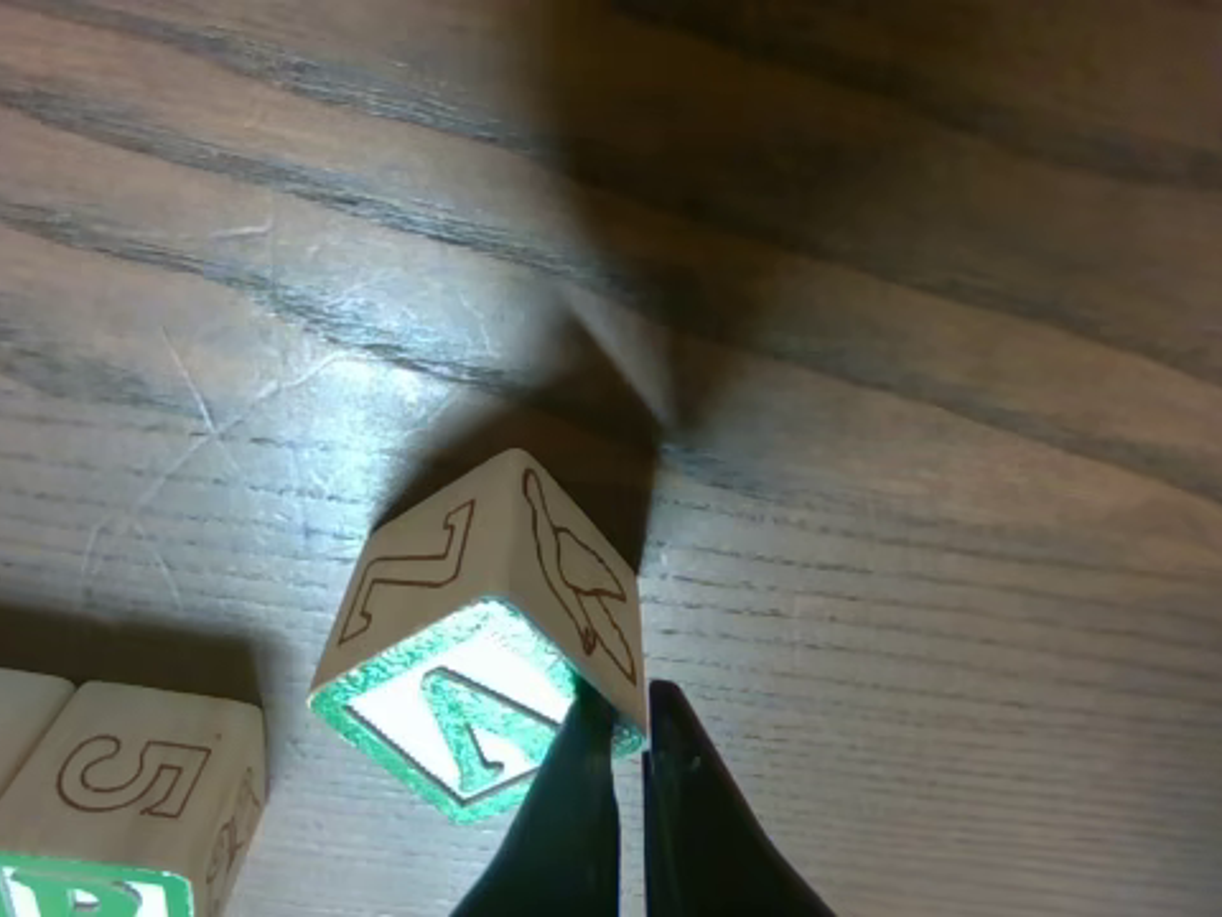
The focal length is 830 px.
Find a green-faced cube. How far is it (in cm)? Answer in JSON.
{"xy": [490, 610], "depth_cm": 8.9}
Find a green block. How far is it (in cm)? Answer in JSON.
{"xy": [449, 704], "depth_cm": 9.6}
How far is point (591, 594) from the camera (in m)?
0.105
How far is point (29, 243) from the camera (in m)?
0.098
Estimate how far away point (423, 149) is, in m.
0.092
